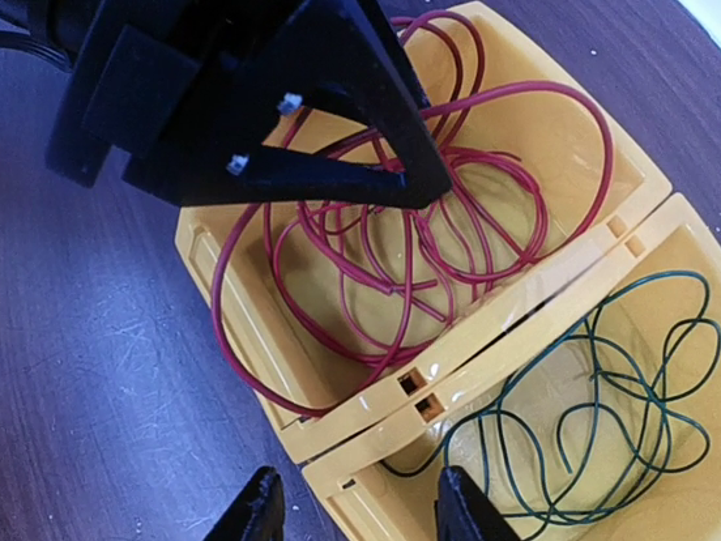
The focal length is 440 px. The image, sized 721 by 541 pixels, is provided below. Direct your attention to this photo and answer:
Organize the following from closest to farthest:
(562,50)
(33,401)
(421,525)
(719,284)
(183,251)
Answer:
(719,284), (421,525), (183,251), (33,401), (562,50)

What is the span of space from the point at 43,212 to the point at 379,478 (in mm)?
274

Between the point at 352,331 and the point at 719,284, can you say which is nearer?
the point at 719,284

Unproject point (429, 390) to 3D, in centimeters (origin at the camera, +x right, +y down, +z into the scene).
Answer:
(2.0, 3.5, 12.7)

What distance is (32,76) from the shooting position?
299 mm

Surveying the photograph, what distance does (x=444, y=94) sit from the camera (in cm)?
19.4

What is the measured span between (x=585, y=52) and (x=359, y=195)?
239 mm

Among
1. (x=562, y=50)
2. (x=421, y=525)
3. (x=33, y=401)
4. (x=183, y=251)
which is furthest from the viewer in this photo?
(x=562, y=50)

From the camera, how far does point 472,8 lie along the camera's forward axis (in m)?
0.17

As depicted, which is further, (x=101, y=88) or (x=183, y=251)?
(x=183, y=251)

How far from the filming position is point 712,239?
0.13m

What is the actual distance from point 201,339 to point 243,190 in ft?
0.45

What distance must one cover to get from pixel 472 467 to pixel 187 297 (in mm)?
167

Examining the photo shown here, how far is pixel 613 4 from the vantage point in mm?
265

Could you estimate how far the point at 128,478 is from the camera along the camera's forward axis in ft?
0.65

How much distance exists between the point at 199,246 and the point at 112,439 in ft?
0.41

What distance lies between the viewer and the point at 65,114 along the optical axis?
70 mm

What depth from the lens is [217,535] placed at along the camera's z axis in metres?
0.07

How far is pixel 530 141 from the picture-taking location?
0.20m

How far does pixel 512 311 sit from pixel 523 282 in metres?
0.01

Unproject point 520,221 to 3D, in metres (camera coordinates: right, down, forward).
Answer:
(0.083, -0.025, 0.218)

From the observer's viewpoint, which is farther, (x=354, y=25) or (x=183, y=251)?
(x=183, y=251)

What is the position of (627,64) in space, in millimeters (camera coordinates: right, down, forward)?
(187, -141, 247)
